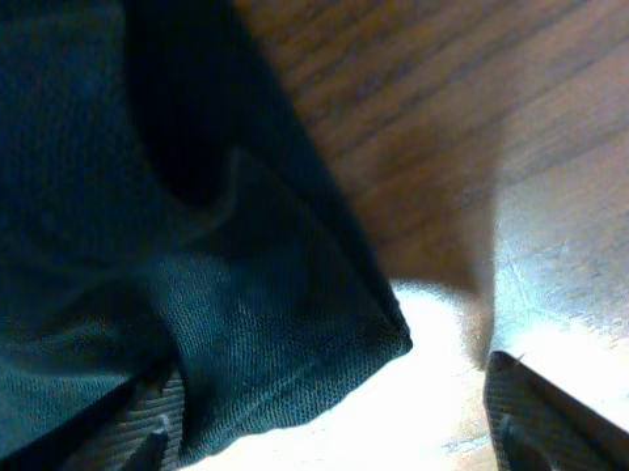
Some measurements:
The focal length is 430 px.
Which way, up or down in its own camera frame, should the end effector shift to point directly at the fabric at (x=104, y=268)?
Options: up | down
up
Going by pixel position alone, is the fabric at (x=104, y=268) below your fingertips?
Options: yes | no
no
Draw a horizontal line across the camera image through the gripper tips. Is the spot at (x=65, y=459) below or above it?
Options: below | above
below
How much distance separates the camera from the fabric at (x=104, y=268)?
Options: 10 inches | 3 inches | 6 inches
3 inches
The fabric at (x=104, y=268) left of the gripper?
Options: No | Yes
Yes
